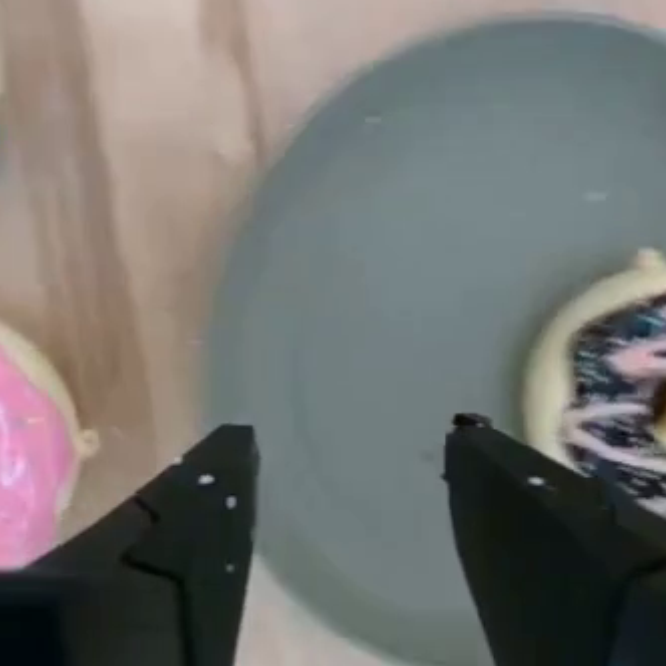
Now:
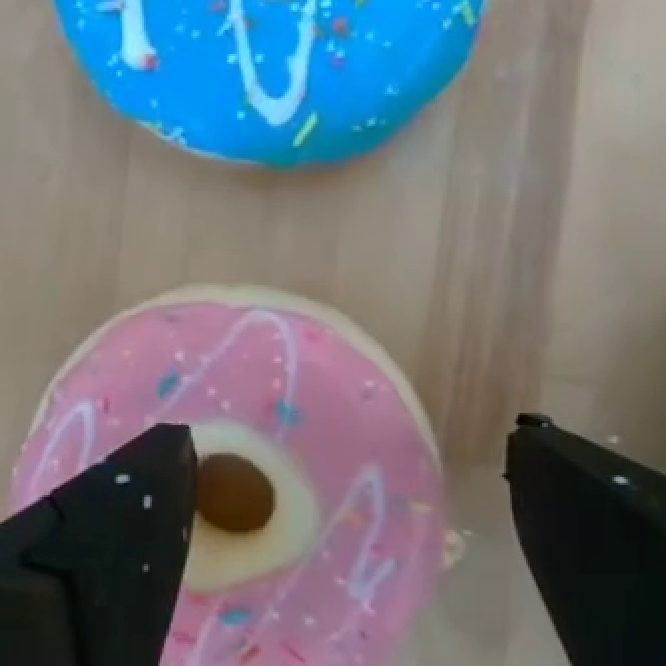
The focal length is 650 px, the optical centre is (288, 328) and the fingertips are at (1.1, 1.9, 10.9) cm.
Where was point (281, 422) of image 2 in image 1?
out of view
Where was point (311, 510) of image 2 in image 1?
out of view
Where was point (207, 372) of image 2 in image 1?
out of view
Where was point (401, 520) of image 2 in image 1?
[21, 431]
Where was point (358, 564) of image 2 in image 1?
[2, 466]
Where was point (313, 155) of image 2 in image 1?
out of view
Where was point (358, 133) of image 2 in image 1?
out of view
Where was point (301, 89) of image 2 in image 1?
out of view
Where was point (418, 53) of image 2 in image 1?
out of view
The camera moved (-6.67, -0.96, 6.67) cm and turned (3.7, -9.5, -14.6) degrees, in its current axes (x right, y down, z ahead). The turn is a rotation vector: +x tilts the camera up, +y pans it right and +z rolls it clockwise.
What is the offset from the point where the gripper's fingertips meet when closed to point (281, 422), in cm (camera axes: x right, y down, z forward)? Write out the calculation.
Same point in image 1: out of view, so can't triangulate
Depth by eye ≈ 11.2 cm
Right of the camera = (x − centre x) × depth / focal length = (281 − 288) × 11.2 / 650 = -0.1 cm
Down from the camera = (y − centre y) × depth / focal length = (422 − 328) × 11.2 / 650 = 1.6 cm
Offset = (right, down, depth) − fingertips = (-0.1, 1.6, 11.2) − (1.1, 1.9, 10.9) = (-1.2, -0.3, 0.3) cm
If I closed now, would that point be between the fingertips? yes
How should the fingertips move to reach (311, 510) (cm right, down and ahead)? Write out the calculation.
Same point in image 1: out of view, so can't triangulate
Depth by eye ≈ 11.3 cm
Right of the camera = (x − centre x) × depth / focal length = (311 − 288) × 11.3 / 650 = 0.4 cm
Down from the camera = (y − centre y) × depth / focal length = (510 − 328) × 11.3 / 650 = 3.2 cm
Offset = (right, down, depth) − fingertips = (0.4, 3.2, 11.3) − (1.1, 1.9, 10.9) = (-0.7, 1.3, 0.4) cm
If I closed now, would that point be between the fingertips? maybe
